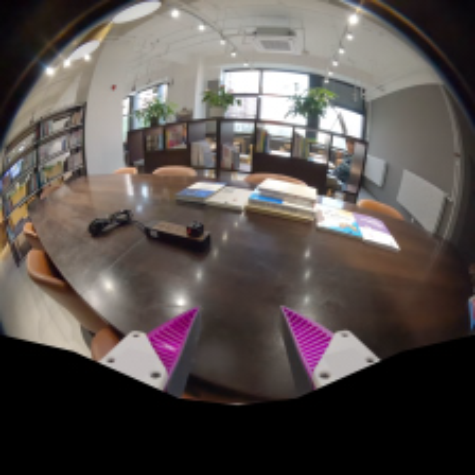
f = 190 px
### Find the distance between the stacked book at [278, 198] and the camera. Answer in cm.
71.8

